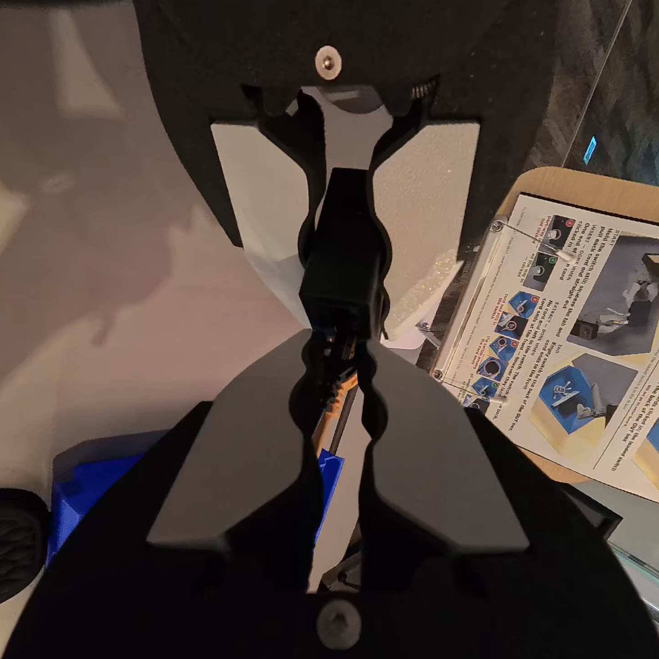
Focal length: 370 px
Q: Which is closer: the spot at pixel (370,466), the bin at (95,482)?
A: spot at pixel (370,466)
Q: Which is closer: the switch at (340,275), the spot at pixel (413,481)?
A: spot at pixel (413,481)
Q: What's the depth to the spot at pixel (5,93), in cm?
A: 25.2
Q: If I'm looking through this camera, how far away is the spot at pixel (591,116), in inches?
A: 102.4
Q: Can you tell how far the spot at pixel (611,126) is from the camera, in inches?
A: 115.2
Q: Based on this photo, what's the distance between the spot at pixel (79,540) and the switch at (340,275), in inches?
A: 3.7
